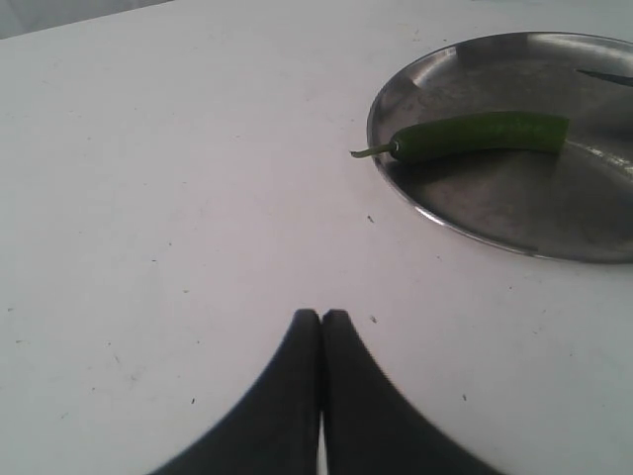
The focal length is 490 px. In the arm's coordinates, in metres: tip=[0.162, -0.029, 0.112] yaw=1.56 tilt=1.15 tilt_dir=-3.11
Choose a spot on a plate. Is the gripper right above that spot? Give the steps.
Plate: at (532, 203)
Going straight down, the gripper lands: below the picture
Offset right in the picture ~ 0.127 m
Offset up in the picture ~ 0.168 m
Picture right, in the arm's axes = (cos(yaw), sin(yaw)) = (cos(1.56), sin(1.56)) = (0.011, 1.000)
Picture up, in the arm's axes = (-sin(yaw), cos(yaw)) = (-1.000, 0.011)
Move = offset right * picture right + offset up * picture up = 0.127 * (0.011, 1.000) + 0.168 * (-1.000, 0.011) = (-0.167, 0.129) m
Goal = tip + move = (0.162, -0.029) + (-0.167, 0.129) = (-0.005, 0.100) m
Length of the move = sqrt((-0.167)**2 + 0.129**2) = 0.211 m
Lined up (within 0.02 m)? 0.211 >= 0.02, so no
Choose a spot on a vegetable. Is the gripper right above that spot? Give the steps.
Vegetable: at (524, 131)
Going straight down, the gripper lands: below the picture
Offset right in the picture ~ 0.133 m
Offset up in the picture ~ 0.217 m
Picture right, in the arm's axes = (cos(yaw), sin(yaw)) = (cos(1.56), sin(1.56)) = (0.011, 1.000)
Picture up, in the arm's axes = (-sin(yaw), cos(yaw)) = (-1.000, 0.011)
Move = offset right * picture right + offset up * picture up = 0.133 * (0.011, 1.000) + 0.217 * (-1.000, 0.011) = (-0.216, 0.135) m
Goal = tip + move = (0.162, -0.029) + (-0.216, 0.135) = (-0.054, 0.106) m
Length of the move = sqrt((-0.216)**2 + 0.135**2) = 0.255 m
Lined up (within 0.02 m)? 0.255 >= 0.02, so no
